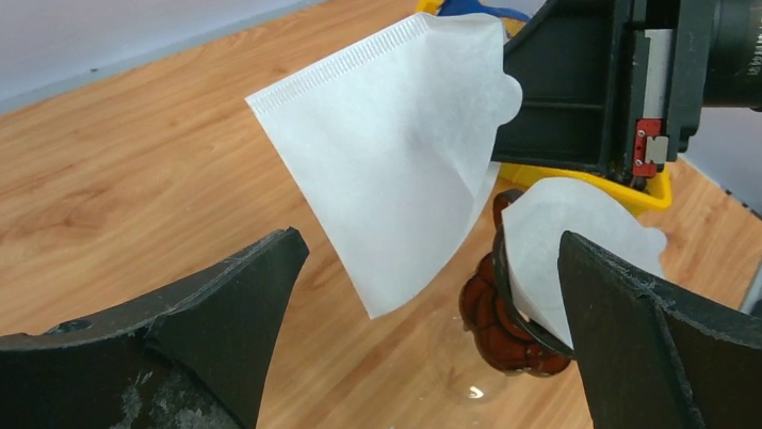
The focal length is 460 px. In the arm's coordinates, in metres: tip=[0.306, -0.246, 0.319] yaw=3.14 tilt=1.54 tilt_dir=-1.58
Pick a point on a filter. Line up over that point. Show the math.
Filter: pixel (395, 140)
Going straight down, the gripper lands at: (352, 421)
Error right in the picture: about -0.010 m (measured parallel to the ground, though from here the point appears right of the landing spot)
Error up in the picture: about 0.059 m
Picture right, in the arm's axes = (cos(yaw), sin(yaw)) = (cos(3.14), sin(3.14)) = (-1.000, 0.002)
Picture up, in the arm's axes = (-sin(yaw), cos(yaw)) = (-0.002, -1.000)
Move = error right * picture right + error up * picture up = -0.010 * (-1.000, 0.002) + 0.059 * (-0.002, -1.000) = (0.010, -0.059) m
New position = tip + move = (0.306, -0.246) + (0.010, -0.059) = (0.316, -0.305) m
Distance to move = sqrt(0.010^2 + (-0.059)^2) = 0.060 m
Lined up before the move (within 0.02 m)? 0.060 >= 0.02, so no
